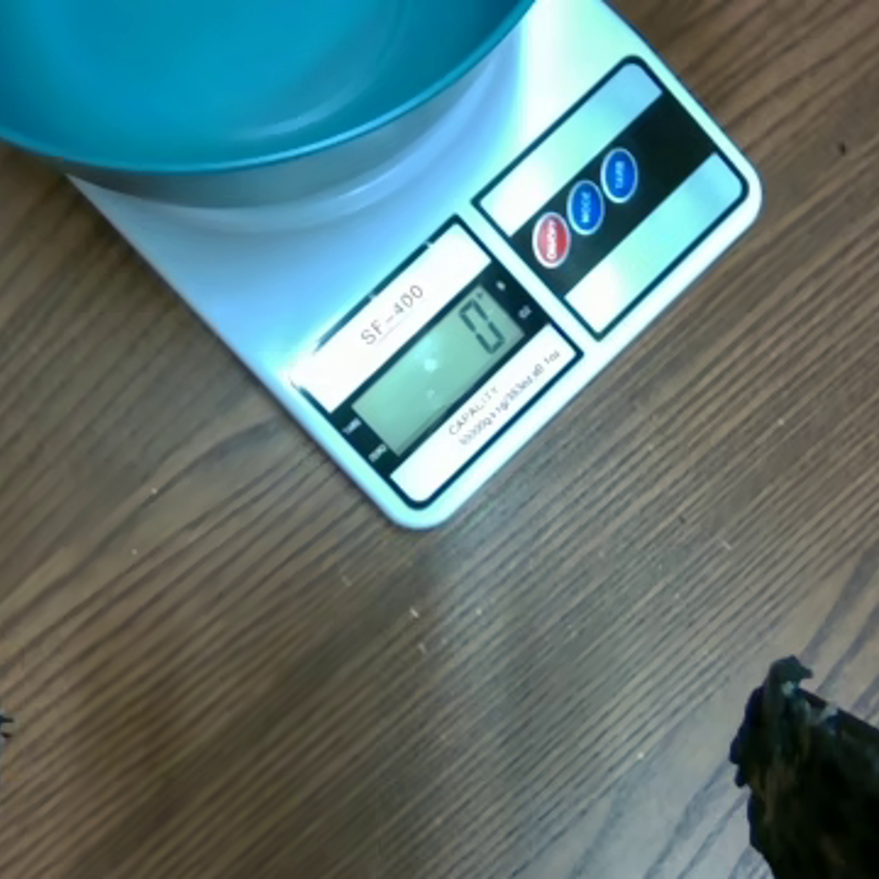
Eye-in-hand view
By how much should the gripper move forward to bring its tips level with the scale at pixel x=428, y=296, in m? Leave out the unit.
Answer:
0.152
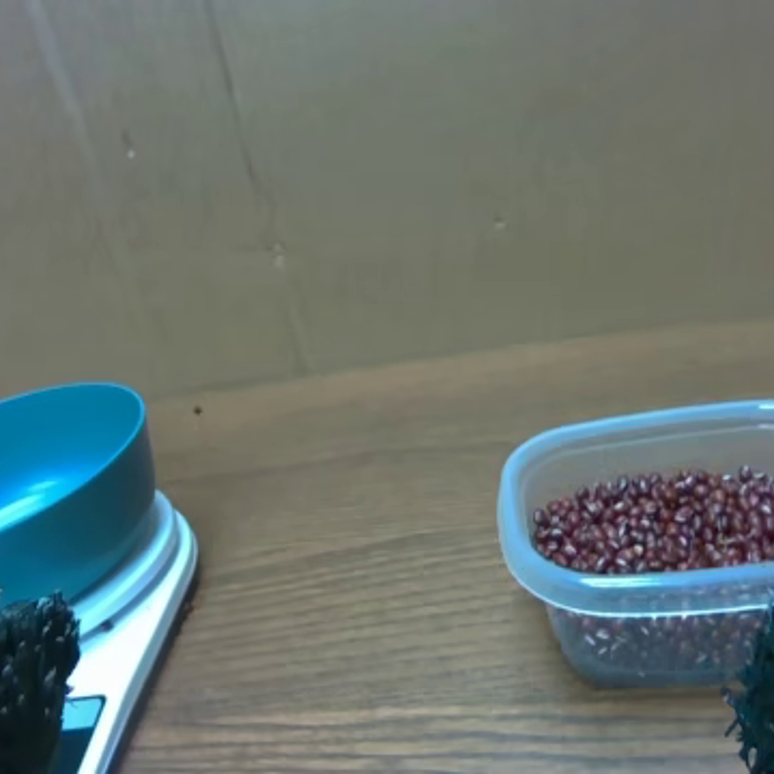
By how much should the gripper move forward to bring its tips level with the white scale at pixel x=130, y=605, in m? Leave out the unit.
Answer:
0.203
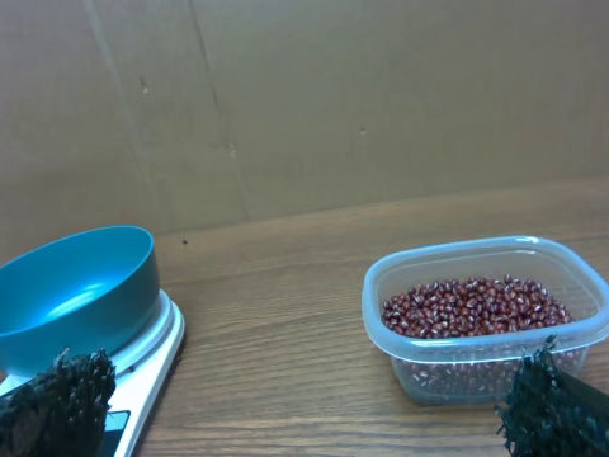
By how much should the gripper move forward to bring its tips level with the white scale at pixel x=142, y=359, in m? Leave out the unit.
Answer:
0.203
